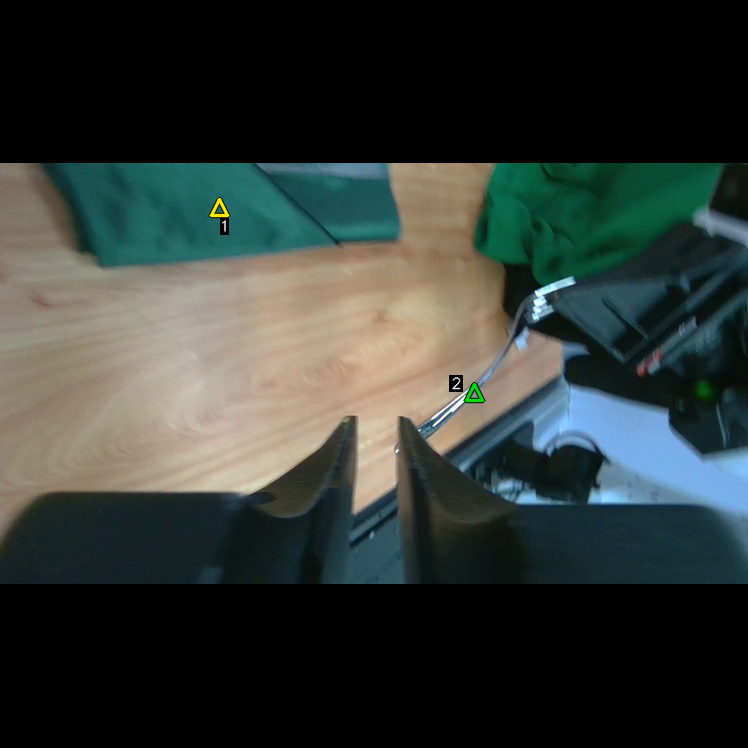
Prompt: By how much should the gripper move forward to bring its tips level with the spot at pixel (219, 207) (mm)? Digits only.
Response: 151

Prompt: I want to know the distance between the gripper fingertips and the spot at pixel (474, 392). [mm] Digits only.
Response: 417

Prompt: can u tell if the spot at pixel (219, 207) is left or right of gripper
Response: left

